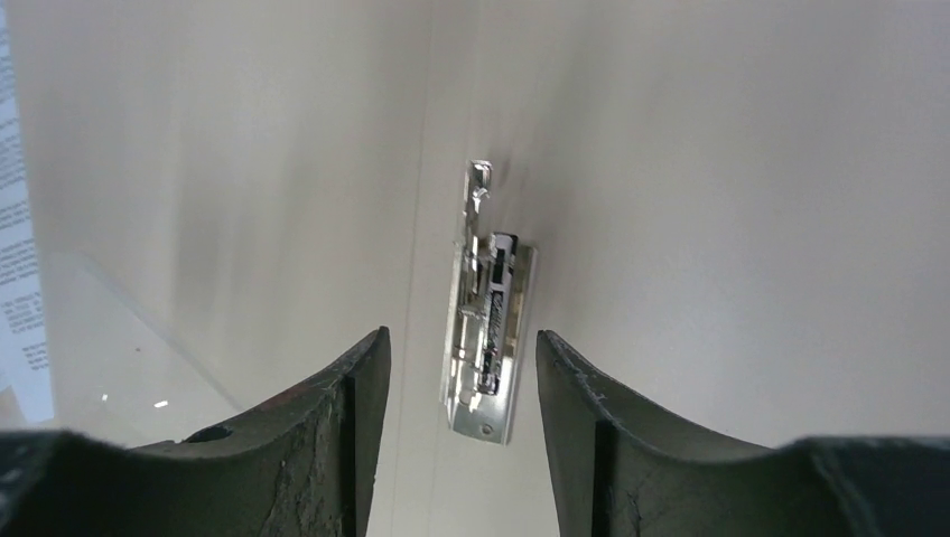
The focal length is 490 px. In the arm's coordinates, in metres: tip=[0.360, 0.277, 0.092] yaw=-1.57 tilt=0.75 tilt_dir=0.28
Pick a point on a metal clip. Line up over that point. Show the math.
Metal clip: pixel (493, 265)
Spot straight below the gripper: (506, 294)
Gap right in the picture ~ -0.005 m
Gap up in the picture ~ 0.013 m
Picture right, in the arm's axes = (cos(yaw), sin(yaw)) = (cos(-1.57), sin(-1.57)) = (0.001, -1.000)
Picture up, in the arm's axes = (-sin(yaw), cos(yaw)) = (1.000, 0.001)
Move = gap right * picture right + gap up * picture up = -0.005 * (0.001, -1.000) + 0.013 * (1.000, 0.001) = (0.013, 0.005) m
New position = tip + move = (0.360, 0.277) + (0.013, 0.005) = (0.373, 0.282) m
Distance to move = sqrt(0.013**2 + 0.005**2) = 0.014 m
Already lined up (within 0.02 m)? 0.014 < 0.02, so yes
